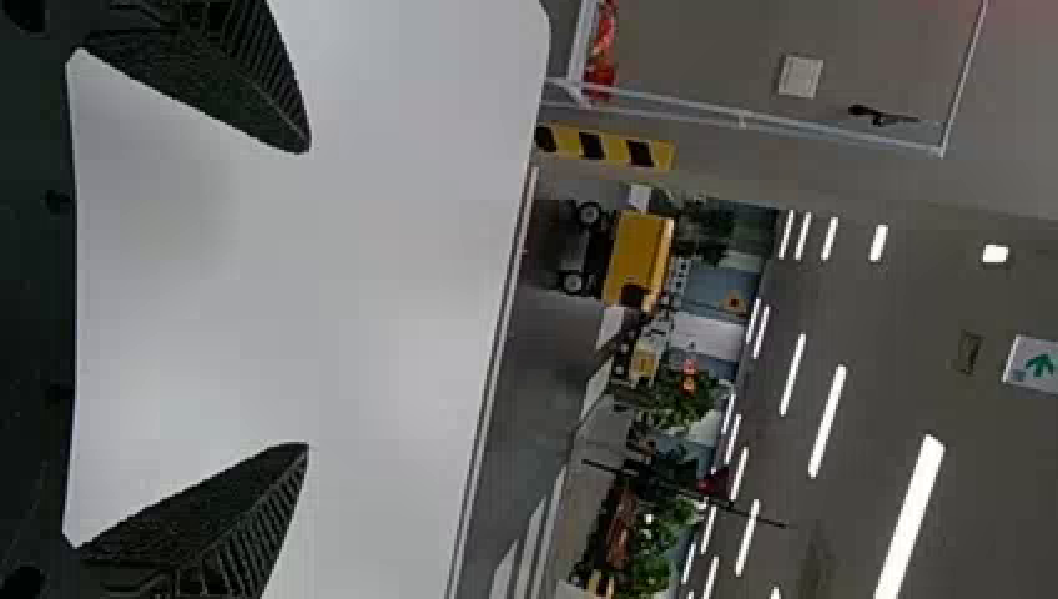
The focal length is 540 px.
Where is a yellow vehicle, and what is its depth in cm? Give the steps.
Position in the image: (630, 243)
Endpoints: (607, 303), (625, 210)
Apparent span = sqrt((625 - 607)^2 + (303 - 210)^2) = 95 px
Physical span: about 71.6 cm
Depth = focal length * physical span / apparent span = 540 * 71.6 / 95 = 407.0 cm
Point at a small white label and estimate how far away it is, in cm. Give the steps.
Position in the image: (1029, 370)
Endpoints: (1029, 388), (1039, 339)
Apparent span = sqrt((1039 - 1029)^2 + (388 - 339)^2) = 50 px
Physical span: about 22.8 cm
Depth = focal length * physical span / apparent span = 540 * 22.8 / 50 = 246.2 cm
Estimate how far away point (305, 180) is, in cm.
27.1
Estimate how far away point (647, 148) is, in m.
2.005
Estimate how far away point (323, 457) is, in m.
0.340
